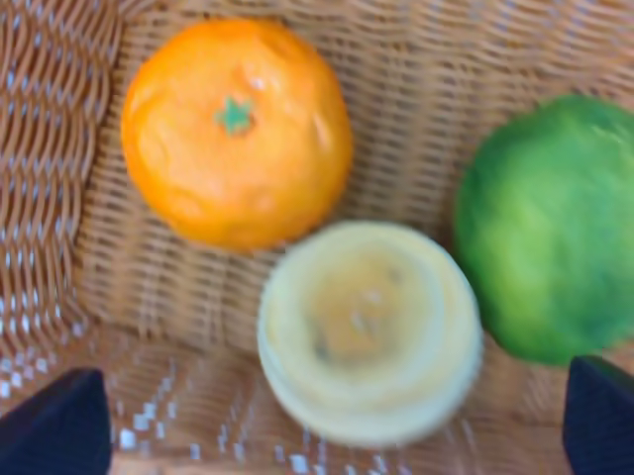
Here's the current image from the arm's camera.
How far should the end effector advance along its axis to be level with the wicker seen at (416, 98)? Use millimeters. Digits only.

131

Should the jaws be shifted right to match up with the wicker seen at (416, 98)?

Yes.

